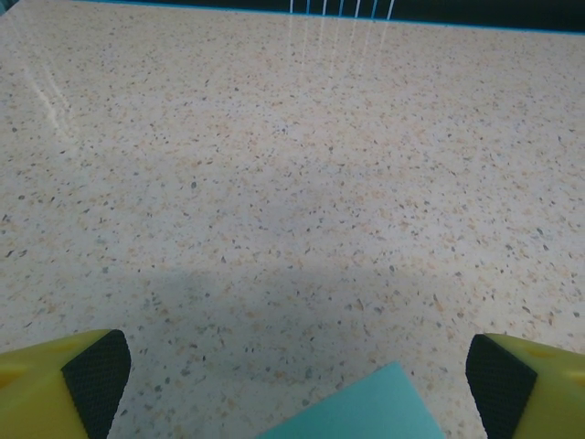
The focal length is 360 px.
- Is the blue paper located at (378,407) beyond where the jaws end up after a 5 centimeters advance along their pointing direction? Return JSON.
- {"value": false}
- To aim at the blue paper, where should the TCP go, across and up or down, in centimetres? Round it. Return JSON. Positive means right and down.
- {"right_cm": 4, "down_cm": 7}
